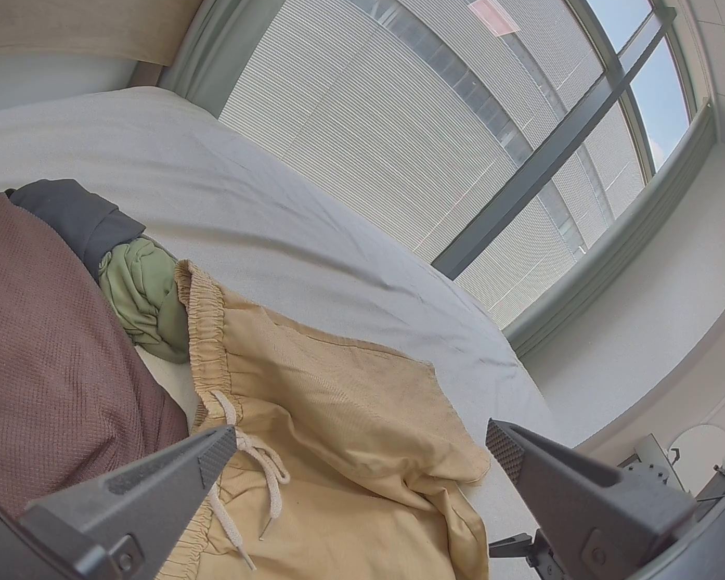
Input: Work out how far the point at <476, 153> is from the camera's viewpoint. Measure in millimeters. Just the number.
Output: 1212
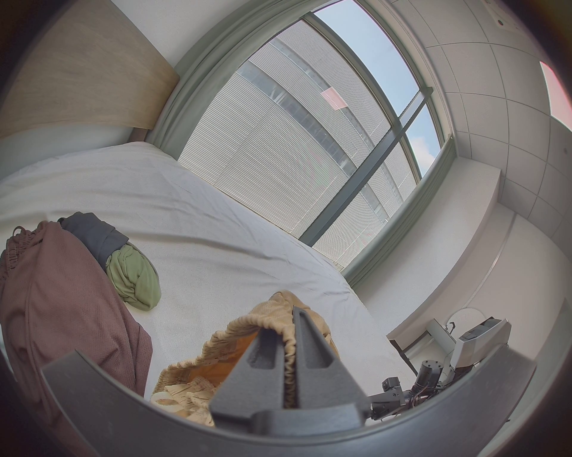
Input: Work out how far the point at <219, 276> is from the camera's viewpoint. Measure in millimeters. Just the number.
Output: 412
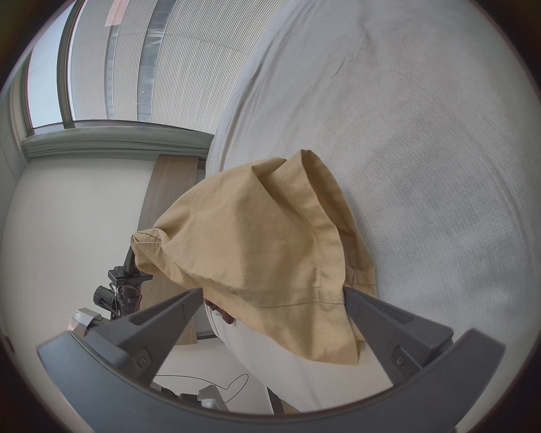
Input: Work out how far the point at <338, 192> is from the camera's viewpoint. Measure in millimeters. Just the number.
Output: 106
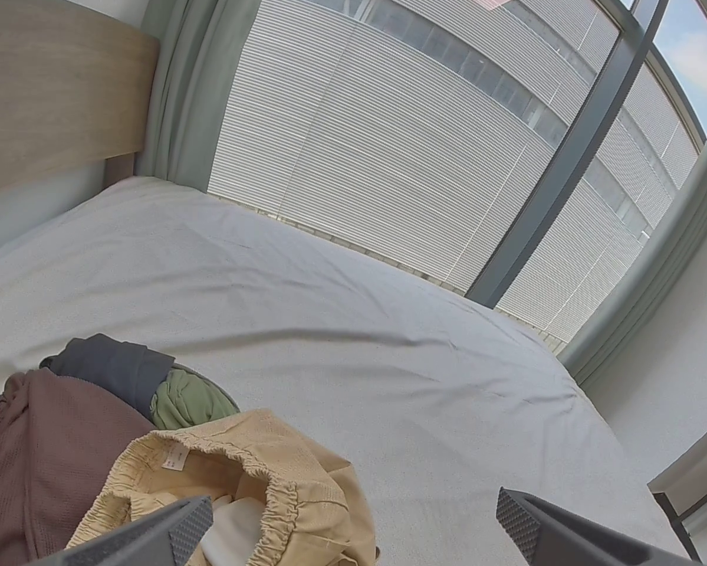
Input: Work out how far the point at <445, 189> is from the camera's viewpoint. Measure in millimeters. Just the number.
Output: 1311
